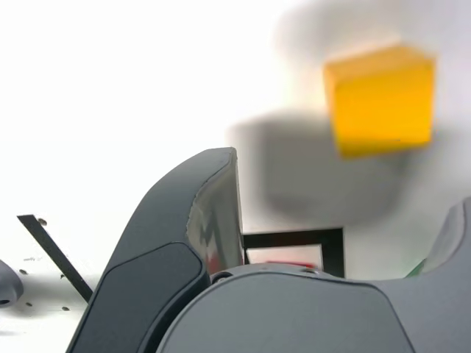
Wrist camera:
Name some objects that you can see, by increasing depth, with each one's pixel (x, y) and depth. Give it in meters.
1. yellow cube: [380, 101]; 0.122 m
2. green object: [416, 271]; 0.230 m

